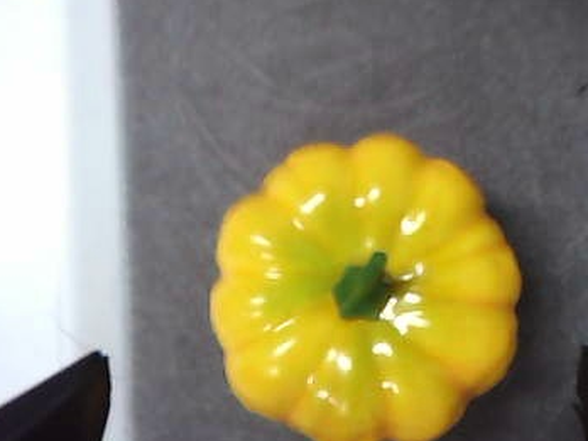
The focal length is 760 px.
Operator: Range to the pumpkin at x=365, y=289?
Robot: approximately 166 millimetres
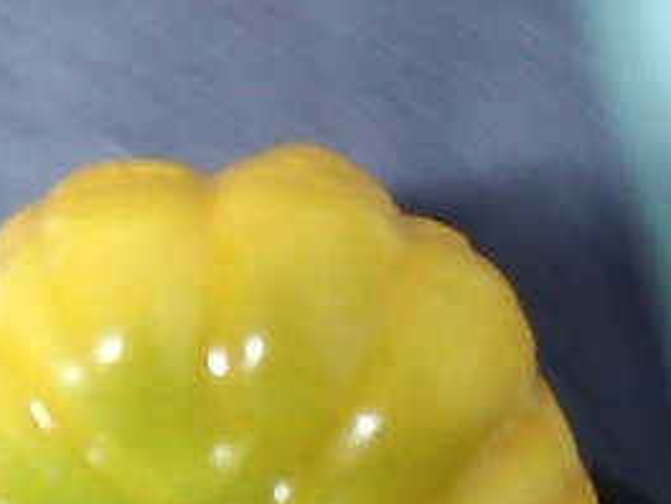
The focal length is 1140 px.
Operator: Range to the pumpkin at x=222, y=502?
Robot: approximately 92 millimetres
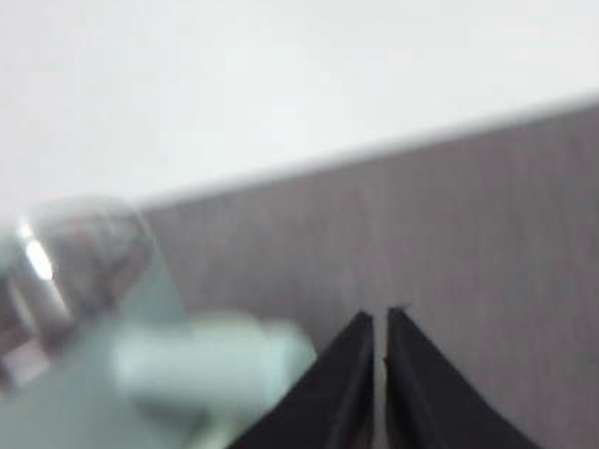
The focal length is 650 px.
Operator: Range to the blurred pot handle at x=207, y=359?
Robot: approximately 266 millimetres
